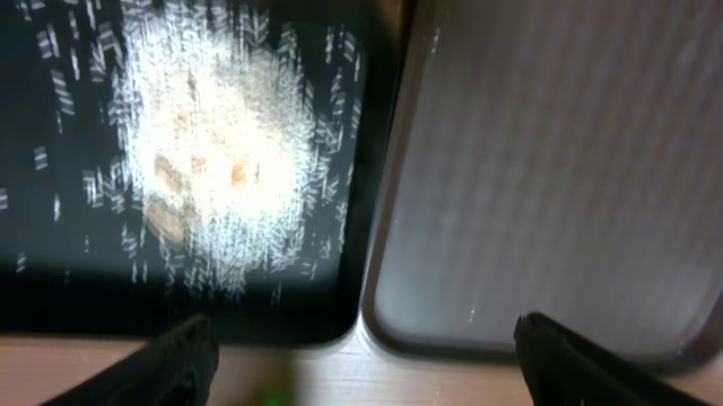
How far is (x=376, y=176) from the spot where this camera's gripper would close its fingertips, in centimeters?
12.7

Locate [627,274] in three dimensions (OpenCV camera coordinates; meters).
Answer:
(0.195, 0.053, 0.270)

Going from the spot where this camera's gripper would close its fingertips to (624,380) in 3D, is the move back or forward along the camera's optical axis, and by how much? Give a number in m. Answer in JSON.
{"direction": "back", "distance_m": 0.035}

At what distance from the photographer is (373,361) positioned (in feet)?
0.885

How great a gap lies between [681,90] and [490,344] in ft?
0.698

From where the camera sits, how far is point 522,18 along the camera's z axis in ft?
0.681

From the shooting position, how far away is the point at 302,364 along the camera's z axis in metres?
0.265

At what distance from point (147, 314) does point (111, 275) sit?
0.119 ft

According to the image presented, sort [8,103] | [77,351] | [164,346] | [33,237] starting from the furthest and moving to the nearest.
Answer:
[77,351] > [33,237] > [8,103] > [164,346]

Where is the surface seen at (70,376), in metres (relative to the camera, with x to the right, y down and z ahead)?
(-0.199, 0.117, 0.245)

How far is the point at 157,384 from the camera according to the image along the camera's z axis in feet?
0.227

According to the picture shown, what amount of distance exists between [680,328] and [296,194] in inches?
12.68

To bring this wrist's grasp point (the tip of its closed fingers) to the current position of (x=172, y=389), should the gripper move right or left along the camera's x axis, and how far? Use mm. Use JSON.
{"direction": "left", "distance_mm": 39}

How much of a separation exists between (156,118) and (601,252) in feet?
0.988

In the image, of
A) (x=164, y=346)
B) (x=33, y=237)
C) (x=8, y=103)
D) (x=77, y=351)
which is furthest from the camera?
(x=77, y=351)

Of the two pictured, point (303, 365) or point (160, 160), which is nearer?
point (160, 160)

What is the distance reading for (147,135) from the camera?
20.0 cm

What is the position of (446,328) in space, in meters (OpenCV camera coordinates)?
(0.060, 0.091, 0.265)

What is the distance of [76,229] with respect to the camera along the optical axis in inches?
8.36

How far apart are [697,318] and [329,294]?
29.5 centimetres

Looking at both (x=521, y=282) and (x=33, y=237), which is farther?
(x=521, y=282)

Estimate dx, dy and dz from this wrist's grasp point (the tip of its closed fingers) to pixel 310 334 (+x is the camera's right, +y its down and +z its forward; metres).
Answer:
(-0.032, 0.045, 0.124)

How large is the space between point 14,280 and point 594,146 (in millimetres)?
368

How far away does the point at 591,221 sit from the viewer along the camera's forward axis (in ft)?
0.829

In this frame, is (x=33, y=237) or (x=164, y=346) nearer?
(x=164, y=346)

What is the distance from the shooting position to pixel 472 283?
0.842 ft

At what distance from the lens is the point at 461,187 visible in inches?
9.19
